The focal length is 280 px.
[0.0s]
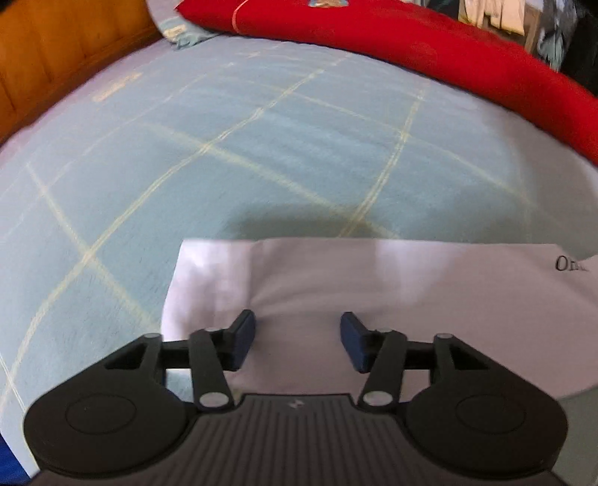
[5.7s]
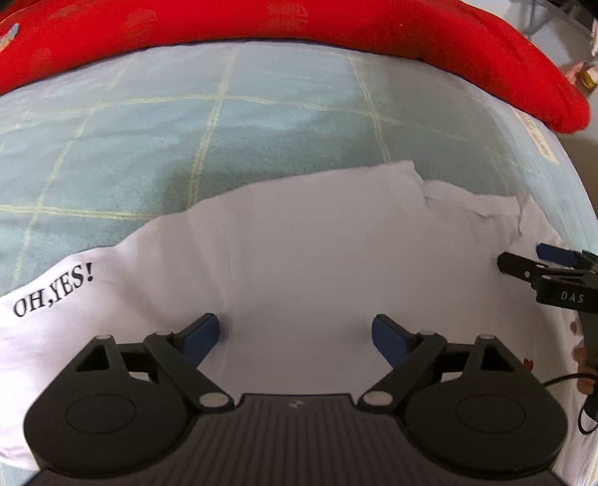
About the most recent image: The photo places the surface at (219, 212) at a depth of 179 millimetres.
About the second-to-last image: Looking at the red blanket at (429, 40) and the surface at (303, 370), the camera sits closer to the surface at (303, 370).
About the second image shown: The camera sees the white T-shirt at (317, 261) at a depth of 166 millimetres.
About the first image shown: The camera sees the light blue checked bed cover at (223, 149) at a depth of 242 millimetres.
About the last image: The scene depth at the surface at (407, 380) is 66 millimetres.
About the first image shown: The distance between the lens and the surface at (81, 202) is 204 millimetres.
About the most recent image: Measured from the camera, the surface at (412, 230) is 187 millimetres away.
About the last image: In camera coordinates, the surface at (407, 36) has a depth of 299 millimetres.
